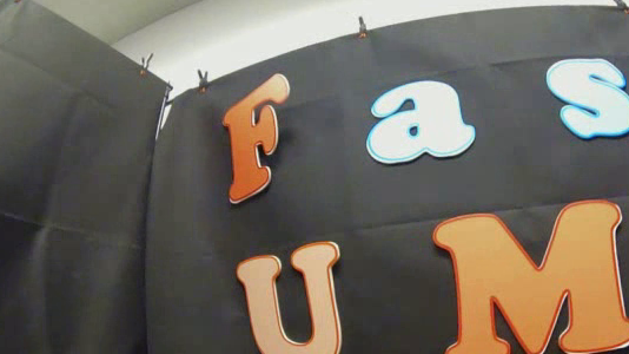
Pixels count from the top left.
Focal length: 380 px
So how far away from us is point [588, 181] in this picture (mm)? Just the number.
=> 602
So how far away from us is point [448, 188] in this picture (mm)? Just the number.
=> 734
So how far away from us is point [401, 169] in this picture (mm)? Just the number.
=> 798
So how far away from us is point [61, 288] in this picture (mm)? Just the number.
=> 710
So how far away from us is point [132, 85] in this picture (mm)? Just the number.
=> 1127
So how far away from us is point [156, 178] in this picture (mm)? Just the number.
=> 1084
